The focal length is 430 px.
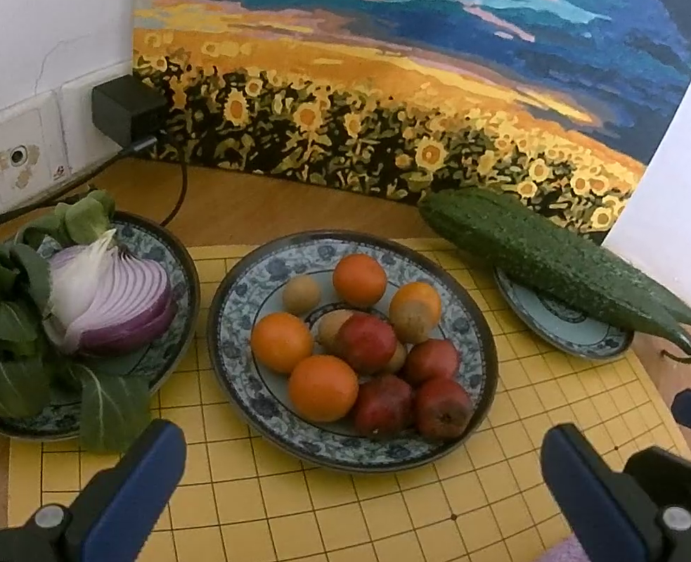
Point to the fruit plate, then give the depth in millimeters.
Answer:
[239,377], 224 millimeters

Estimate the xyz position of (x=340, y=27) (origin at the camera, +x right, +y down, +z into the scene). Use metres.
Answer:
(-0.005, -0.198, 0.295)

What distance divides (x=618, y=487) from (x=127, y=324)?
0.656 ft

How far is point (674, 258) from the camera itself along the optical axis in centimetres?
38.7

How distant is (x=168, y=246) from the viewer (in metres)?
0.27

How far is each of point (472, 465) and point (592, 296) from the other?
0.17 meters

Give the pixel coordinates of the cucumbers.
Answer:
(555, 264)

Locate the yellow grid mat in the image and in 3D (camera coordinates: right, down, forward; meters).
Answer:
(379, 511), at (0.017, 0.117, 0.198)

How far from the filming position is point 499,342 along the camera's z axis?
0.973ft

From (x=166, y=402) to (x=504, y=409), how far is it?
206 millimetres

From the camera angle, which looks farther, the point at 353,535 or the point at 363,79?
the point at 363,79

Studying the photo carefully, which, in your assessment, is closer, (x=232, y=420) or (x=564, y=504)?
(x=564, y=504)

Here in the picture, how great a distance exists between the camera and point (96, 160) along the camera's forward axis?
1.139 feet

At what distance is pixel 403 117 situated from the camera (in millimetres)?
344

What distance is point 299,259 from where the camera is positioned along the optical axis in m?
0.30

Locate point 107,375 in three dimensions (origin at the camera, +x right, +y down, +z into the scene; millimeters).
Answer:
(-117, 45, 184)

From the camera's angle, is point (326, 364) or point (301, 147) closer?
point (326, 364)

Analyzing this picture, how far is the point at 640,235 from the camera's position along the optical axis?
394 mm

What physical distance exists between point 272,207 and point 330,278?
0.336ft

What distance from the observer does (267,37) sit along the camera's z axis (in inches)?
11.90
